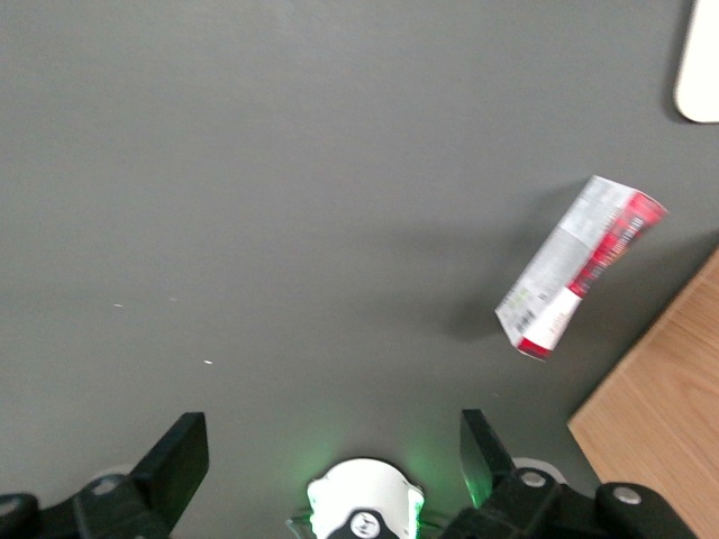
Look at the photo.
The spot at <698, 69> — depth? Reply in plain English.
That's 18.7 inches.
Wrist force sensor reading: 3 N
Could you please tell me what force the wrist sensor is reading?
3 N
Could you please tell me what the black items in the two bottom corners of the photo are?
They appear to be the fingers of the robot's gripper.
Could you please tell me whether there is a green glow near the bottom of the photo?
Yes, there is.
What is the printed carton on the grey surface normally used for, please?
It is normally used for packaging and holding a product.
